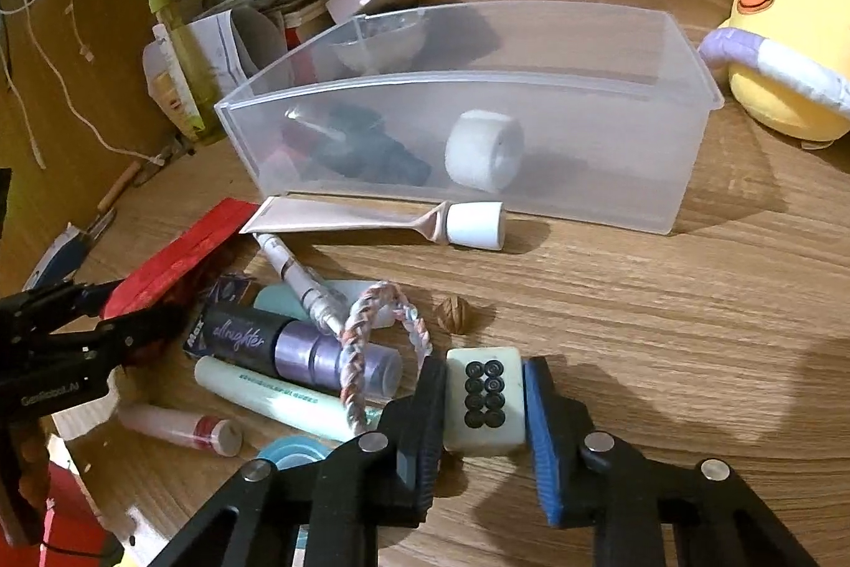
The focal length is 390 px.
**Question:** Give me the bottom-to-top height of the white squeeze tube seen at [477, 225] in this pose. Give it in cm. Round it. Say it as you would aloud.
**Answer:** two centimetres

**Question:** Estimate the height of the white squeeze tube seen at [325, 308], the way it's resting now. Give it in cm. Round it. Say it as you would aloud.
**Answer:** three centimetres

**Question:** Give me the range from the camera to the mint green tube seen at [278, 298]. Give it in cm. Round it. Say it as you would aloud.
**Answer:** sixteen centimetres

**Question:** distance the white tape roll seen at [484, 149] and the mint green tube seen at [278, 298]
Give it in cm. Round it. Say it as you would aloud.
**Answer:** eleven centimetres

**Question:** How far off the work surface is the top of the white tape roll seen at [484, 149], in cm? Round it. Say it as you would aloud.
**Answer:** five centimetres

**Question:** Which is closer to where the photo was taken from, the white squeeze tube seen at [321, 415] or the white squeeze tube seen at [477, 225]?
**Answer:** the white squeeze tube seen at [321, 415]

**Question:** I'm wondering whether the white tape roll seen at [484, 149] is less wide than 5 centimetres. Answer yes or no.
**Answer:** yes

